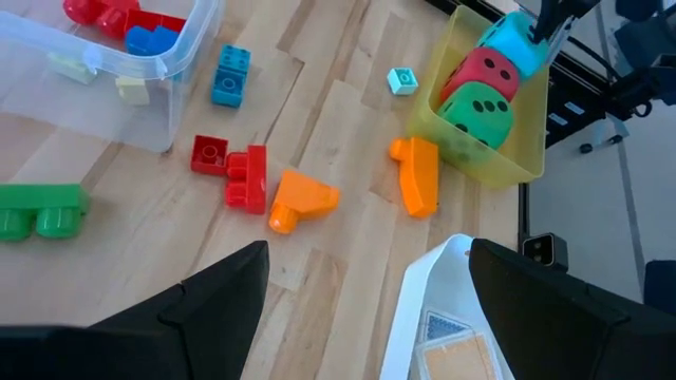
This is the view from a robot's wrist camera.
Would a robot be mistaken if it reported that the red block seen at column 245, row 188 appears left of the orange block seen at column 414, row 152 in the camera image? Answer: no
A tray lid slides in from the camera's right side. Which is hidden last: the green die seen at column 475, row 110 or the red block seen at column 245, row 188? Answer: the red block
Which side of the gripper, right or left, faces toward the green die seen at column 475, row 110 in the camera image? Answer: right
